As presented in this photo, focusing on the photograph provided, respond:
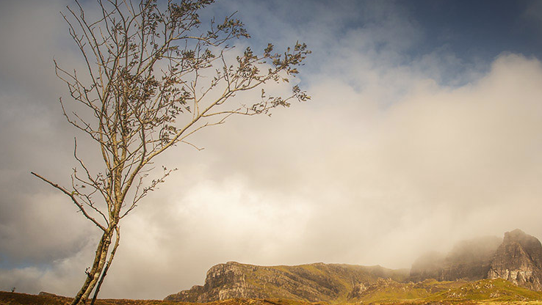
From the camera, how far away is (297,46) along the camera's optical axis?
8863 millimetres

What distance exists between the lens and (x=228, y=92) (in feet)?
30.2

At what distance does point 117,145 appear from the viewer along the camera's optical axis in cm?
849

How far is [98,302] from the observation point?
60.3m

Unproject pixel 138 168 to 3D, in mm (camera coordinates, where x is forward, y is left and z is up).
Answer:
(8509, 2536, -383)

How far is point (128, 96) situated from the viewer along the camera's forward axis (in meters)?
8.59

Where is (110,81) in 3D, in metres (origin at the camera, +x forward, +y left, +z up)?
(8.78, 3.12, 1.44)

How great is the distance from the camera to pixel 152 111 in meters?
8.72

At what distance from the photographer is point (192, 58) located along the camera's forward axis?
905cm

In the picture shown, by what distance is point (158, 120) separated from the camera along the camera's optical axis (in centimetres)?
876

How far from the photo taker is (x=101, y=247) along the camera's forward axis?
779 centimetres

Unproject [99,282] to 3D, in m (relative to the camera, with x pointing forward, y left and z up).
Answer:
(7.78, 3.03, -2.53)
